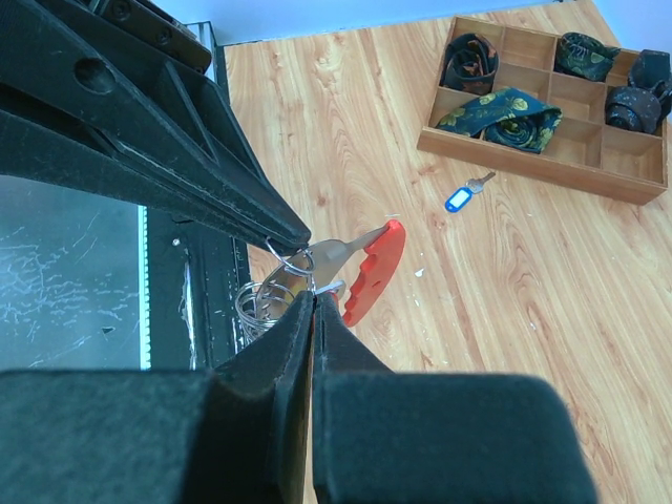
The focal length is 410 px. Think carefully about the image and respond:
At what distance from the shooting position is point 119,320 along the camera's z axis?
52.6 centimetres

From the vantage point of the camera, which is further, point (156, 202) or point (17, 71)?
point (156, 202)

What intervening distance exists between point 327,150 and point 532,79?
34.9cm

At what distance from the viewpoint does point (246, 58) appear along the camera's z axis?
28.24 inches

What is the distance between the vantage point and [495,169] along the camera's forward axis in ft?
2.05

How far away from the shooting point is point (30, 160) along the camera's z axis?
0.361 feet

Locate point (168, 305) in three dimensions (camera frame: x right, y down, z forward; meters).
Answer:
(-0.215, 0.073, 0.534)

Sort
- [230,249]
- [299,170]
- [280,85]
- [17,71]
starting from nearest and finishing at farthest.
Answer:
[17,71] → [230,249] → [299,170] → [280,85]

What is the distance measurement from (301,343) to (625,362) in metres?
0.57

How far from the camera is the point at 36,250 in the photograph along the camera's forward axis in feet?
1.85

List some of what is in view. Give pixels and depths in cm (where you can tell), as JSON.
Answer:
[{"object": "blue-headed key", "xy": [460, 197], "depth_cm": 60.1}, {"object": "wooden compartment tray", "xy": [536, 172], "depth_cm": 60.3}, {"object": "small silver blade", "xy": [338, 285]}]

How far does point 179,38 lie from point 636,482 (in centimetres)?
61.0

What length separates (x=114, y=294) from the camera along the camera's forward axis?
53.9 centimetres

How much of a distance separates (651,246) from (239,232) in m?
0.65

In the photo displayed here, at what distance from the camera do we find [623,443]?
47.4cm

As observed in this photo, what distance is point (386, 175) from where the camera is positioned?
0.62m

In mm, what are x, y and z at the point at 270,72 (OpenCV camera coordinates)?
(-107, -304, 702)

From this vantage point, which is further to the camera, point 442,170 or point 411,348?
point 442,170
